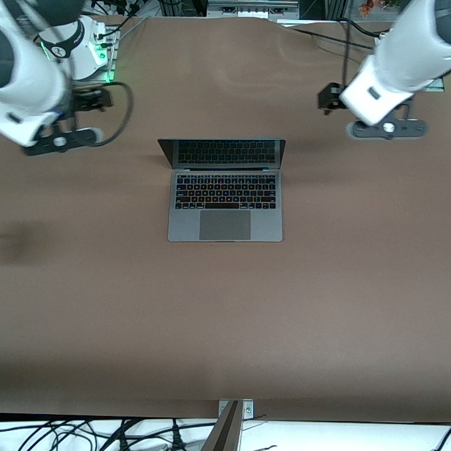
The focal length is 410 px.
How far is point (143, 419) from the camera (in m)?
0.96
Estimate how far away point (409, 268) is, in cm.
106.8
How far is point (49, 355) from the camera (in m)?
1.00
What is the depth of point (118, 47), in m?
1.29
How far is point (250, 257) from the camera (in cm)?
108.1
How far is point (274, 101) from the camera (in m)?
1.22
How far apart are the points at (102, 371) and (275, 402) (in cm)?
42.3
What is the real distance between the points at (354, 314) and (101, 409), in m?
0.65
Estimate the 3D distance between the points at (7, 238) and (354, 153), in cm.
98.6
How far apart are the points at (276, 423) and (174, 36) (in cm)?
116.3
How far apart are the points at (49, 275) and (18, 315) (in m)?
0.12
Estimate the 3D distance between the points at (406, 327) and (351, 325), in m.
0.14
